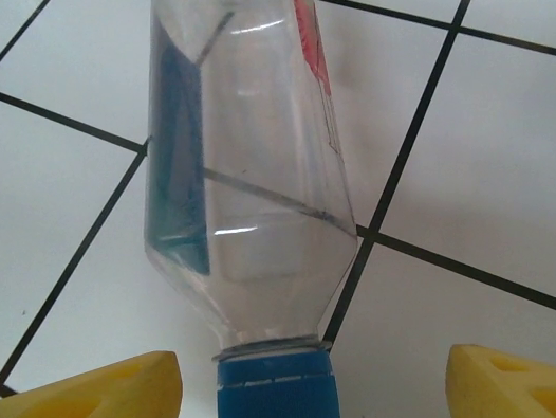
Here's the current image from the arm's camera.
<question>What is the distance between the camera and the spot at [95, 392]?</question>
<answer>The range from the camera to the spot at [95, 392] is 2.9 inches.</answer>
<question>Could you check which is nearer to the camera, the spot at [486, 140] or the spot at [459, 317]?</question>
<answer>The nearer to the camera, of the spot at [486, 140] and the spot at [459, 317], is the spot at [459, 317].</answer>
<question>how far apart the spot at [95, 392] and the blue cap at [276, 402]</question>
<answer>Measured in 3D, the distance from the spot at [95, 392] to the blue cap at [276, 402] is 1.4 inches.</answer>
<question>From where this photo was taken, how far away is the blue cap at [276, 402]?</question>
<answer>The blue cap at [276, 402] is at a depth of 3.5 inches.</answer>
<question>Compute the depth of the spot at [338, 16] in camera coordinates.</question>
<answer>In camera coordinates, the spot at [338, 16] has a depth of 7.4 inches.</answer>
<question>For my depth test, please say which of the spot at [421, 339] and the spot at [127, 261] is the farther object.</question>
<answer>Between the spot at [421, 339] and the spot at [127, 261], the one lying at greater depth is the spot at [127, 261].</answer>
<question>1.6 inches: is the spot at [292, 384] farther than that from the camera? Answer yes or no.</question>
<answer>yes</answer>
